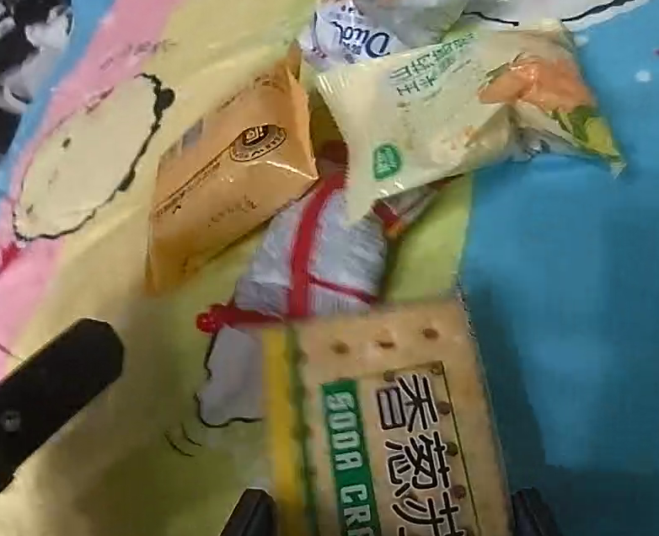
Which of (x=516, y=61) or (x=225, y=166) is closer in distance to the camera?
(x=516, y=61)

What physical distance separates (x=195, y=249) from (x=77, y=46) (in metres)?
0.383

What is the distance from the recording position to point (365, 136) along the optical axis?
0.174 m

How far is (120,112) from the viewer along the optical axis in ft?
1.067

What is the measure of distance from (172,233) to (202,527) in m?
0.108

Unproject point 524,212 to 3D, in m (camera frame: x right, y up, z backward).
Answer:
(0.061, 0.019, -0.157)

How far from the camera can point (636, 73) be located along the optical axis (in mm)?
160

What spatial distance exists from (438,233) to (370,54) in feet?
0.260

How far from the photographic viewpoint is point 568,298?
137 millimetres

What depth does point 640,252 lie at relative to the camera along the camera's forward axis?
0.132 m

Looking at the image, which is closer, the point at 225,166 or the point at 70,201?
the point at 225,166

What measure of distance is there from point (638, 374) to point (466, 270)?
0.201 feet

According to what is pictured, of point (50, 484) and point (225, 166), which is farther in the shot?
point (50, 484)

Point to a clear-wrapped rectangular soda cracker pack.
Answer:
(398, 515)

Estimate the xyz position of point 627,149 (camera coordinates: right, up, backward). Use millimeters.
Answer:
(95, 43, -148)

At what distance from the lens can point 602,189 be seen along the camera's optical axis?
0.147 meters

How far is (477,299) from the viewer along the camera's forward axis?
0.151 metres

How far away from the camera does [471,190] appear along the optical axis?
170mm
